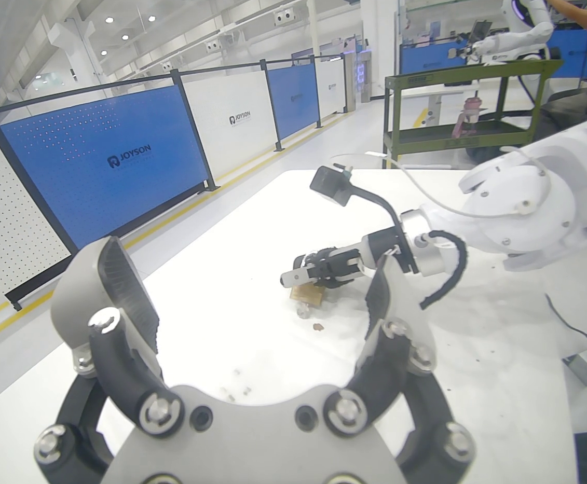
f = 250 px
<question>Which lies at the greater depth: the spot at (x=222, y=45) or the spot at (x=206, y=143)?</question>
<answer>the spot at (x=222, y=45)</answer>
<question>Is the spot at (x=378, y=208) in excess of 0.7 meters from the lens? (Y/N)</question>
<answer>N</answer>
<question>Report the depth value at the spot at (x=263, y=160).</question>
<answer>3.35 meters</answer>
